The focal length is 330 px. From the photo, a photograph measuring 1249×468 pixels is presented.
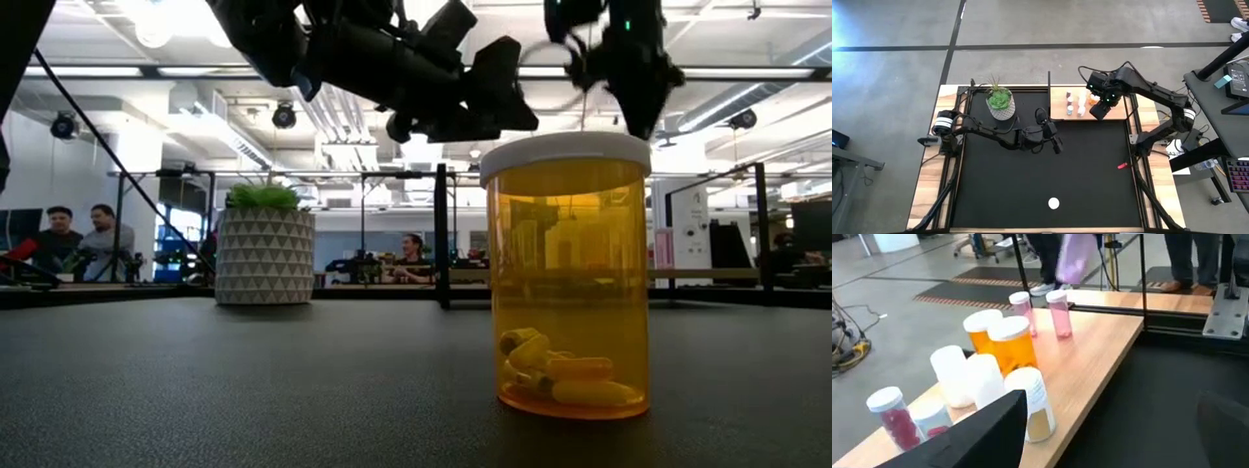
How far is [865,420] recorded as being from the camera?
1.994 m

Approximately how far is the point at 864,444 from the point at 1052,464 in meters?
0.194

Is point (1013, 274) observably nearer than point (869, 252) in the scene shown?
Yes

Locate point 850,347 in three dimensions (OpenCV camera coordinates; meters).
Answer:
(-1.521, -0.026, 2.840)

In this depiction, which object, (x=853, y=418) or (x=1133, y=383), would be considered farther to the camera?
(x=853, y=418)

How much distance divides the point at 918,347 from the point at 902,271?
102.23 inches

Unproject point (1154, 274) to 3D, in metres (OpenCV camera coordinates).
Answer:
(1.063, -0.715, 2.923)

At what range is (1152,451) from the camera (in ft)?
1.003

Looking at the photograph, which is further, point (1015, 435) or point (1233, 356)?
point (1233, 356)

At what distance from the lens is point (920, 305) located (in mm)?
3466

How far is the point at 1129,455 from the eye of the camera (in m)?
0.309

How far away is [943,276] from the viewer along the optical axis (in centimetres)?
421.1

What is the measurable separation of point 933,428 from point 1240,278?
15.07 inches

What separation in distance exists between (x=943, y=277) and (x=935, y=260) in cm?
93.1

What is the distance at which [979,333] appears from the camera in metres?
0.372

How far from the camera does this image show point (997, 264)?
426.4 cm

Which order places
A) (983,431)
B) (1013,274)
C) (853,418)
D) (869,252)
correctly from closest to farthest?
(983,431)
(853,418)
(1013,274)
(869,252)

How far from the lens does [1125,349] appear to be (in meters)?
0.397

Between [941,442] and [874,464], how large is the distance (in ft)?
0.945

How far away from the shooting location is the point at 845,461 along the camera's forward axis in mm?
330

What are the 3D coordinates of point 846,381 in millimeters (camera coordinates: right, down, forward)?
(-1330, 215, 2437)

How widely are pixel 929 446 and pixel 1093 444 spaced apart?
0.925 feet

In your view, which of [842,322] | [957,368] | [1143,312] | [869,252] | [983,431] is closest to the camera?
[983,431]
